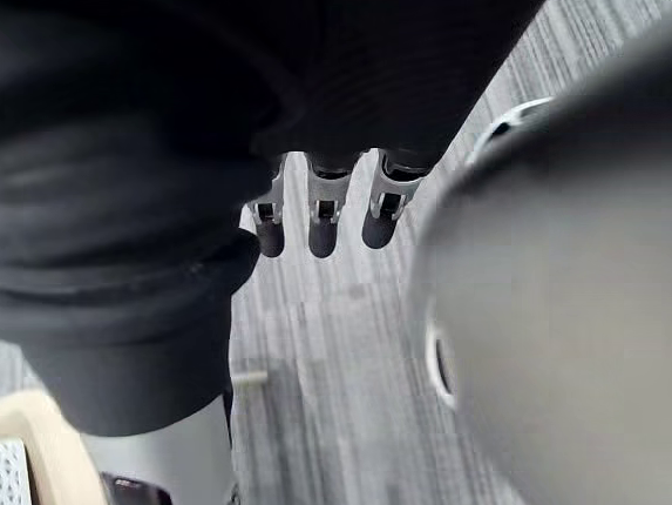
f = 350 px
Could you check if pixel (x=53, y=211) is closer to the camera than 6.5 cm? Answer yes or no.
Yes.
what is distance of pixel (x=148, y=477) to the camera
6.9 cm.
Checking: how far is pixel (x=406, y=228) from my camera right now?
63.5 cm.
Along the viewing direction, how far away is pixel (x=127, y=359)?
5.8 cm.
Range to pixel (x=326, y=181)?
13.6 cm.
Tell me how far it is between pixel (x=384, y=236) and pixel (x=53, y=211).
15.5 cm.
